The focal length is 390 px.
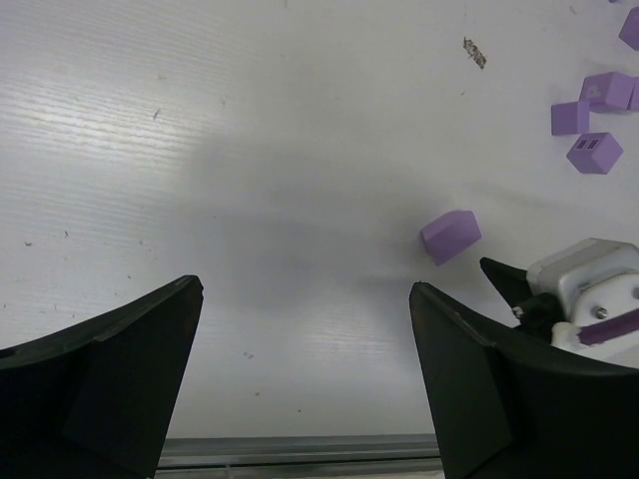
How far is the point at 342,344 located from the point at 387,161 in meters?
0.175

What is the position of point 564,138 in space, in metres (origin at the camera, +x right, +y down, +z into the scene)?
(0.250, -0.107, 0.397)

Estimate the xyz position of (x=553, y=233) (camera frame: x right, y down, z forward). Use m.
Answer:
(0.251, -0.011, 0.418)

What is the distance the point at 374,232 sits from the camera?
0.357m

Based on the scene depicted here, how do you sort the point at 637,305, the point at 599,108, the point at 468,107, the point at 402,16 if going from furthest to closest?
1. the point at 599,108
2. the point at 468,107
3. the point at 402,16
4. the point at 637,305

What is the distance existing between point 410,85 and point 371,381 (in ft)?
0.921

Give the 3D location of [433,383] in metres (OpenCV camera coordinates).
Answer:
(0.035, 0.043, 0.120)

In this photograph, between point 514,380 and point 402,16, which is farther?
point 402,16

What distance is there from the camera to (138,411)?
3.91 inches

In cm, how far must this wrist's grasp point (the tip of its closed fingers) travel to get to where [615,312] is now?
13.3

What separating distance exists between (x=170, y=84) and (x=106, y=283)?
0.159 metres

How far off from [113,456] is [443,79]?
359 mm

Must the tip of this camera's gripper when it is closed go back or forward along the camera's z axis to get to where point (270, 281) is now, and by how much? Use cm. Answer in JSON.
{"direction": "forward", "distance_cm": 18.9}

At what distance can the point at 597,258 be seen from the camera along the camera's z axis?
16.9 cm

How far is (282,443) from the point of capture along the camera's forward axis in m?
0.376

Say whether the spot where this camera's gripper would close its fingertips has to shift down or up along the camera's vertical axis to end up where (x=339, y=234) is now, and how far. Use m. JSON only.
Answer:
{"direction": "up", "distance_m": 0.025}

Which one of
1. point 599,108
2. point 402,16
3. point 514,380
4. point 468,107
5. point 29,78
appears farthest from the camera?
point 599,108

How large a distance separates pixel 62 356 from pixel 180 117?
0.256 m

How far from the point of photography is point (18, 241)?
27.9 cm

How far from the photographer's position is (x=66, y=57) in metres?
0.265

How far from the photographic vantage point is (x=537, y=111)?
38.1cm

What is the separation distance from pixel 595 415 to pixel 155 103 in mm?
308

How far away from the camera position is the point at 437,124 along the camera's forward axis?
35.3 centimetres

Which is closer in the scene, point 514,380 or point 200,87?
point 514,380

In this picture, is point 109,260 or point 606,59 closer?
point 109,260

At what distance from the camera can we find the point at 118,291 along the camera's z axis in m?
0.305

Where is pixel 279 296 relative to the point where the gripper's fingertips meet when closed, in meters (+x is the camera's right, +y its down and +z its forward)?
(-0.029, 0.030, 0.194)
